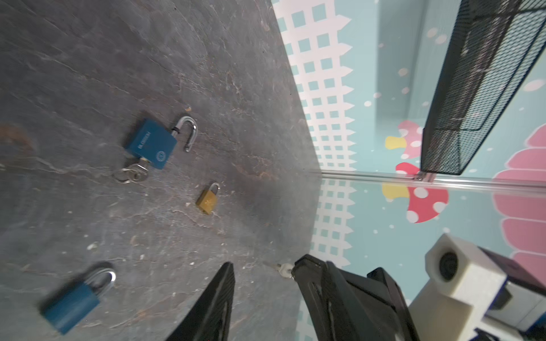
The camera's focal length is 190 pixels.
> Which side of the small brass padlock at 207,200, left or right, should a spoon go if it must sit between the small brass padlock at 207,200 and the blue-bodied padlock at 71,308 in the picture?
left
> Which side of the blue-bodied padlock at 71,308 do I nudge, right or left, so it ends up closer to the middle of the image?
left
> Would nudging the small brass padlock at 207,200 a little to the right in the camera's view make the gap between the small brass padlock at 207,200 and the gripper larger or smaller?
smaller
